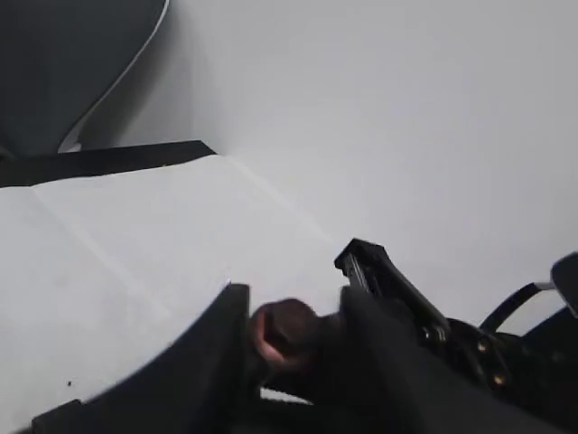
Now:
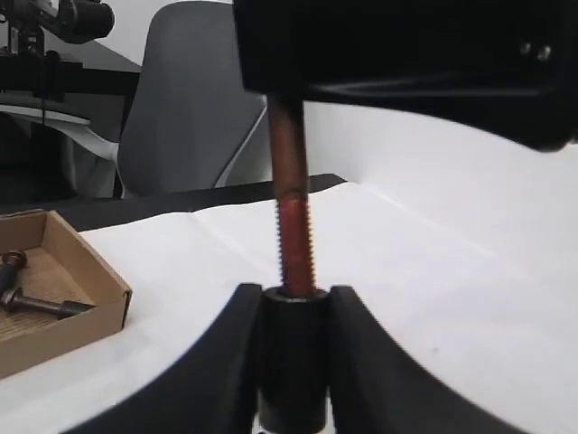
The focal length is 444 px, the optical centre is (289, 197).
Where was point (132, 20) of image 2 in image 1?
out of view
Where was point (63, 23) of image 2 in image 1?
out of view
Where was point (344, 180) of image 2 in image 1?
[212, 151]
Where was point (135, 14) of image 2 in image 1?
out of view
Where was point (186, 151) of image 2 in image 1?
[35, 90]
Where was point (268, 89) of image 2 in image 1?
moved
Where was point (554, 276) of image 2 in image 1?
hidden
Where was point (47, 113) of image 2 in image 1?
out of view
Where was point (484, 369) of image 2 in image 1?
hidden
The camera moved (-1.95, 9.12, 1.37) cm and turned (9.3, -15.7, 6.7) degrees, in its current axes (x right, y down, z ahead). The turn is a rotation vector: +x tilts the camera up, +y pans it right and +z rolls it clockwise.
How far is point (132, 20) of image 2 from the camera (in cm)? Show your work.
Same point in image 1: out of view, so can't triangulate
Estimated depth ≈ 139.5 cm
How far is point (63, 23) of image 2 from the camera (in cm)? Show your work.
Same point in image 1: out of view, so can't triangulate
Estimated depth ≈ 95.1 cm
